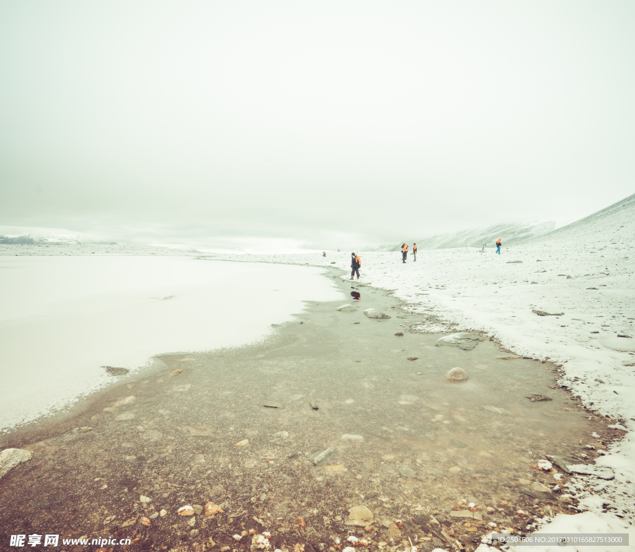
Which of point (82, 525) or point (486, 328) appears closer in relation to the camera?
point (82, 525)

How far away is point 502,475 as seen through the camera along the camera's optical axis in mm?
2711

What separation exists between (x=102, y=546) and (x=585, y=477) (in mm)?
3954

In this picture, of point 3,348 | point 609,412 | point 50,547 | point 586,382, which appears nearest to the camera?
point 50,547

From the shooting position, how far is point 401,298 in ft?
42.8

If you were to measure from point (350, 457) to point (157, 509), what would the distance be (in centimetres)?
174

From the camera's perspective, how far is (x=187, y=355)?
5.88m

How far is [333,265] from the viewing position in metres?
42.3

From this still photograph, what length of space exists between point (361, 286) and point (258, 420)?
14923mm

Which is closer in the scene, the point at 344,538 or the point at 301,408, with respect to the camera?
the point at 344,538

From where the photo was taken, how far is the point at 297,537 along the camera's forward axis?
214 cm

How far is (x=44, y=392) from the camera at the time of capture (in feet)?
13.7

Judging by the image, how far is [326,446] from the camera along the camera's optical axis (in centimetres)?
318

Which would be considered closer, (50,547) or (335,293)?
(50,547)

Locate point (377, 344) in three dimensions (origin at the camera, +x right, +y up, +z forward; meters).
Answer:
(1.38, -1.57, 6.67)

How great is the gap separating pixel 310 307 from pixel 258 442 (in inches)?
307

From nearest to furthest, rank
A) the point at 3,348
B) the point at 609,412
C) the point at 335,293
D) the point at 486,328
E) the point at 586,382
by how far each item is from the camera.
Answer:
the point at 609,412, the point at 586,382, the point at 3,348, the point at 486,328, the point at 335,293

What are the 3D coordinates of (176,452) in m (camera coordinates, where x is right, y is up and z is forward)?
(-1.47, -1.83, 3.05)

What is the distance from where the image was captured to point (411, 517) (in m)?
2.30

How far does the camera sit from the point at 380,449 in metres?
3.12

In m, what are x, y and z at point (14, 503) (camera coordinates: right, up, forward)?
(-2.41, -1.81, 2.33)

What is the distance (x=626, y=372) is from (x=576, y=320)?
3.54 metres

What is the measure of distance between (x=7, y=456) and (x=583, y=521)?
16.2 feet
